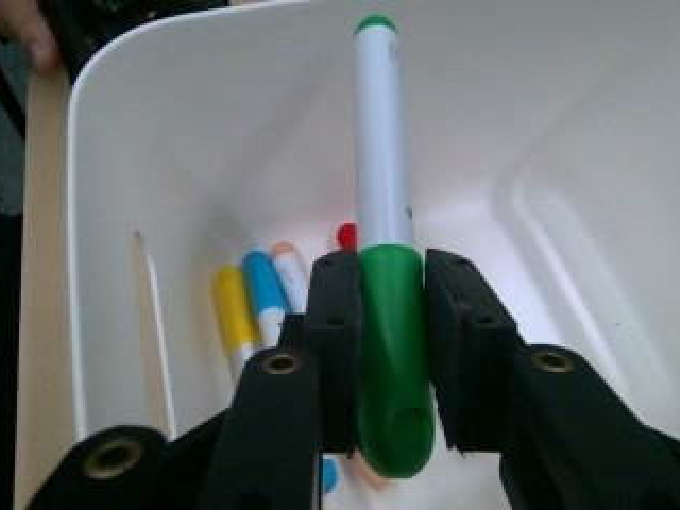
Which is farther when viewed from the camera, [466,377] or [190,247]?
[190,247]

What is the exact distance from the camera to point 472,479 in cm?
22.5

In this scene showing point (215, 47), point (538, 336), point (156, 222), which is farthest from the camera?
point (538, 336)

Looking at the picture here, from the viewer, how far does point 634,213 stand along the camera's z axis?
9.63 inches

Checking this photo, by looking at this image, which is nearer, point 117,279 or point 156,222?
point 117,279

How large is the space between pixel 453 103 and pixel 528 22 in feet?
0.15

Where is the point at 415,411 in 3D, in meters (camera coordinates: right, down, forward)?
(0.013, 0.028, 0.082)

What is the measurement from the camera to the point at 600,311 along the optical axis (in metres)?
0.26

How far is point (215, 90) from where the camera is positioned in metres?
0.17

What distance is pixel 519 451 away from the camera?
66 millimetres

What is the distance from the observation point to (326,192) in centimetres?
24.9

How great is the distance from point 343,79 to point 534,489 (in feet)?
0.53

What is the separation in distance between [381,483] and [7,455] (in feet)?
0.69

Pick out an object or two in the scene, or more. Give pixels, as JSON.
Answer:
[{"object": "green-capped white marker", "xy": [385, 256]}]

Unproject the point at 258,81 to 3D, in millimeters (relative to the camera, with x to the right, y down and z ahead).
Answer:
(-31, -65, 174)

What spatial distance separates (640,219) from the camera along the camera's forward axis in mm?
242

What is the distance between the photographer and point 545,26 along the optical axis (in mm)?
190

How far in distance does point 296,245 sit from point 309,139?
0.249 ft
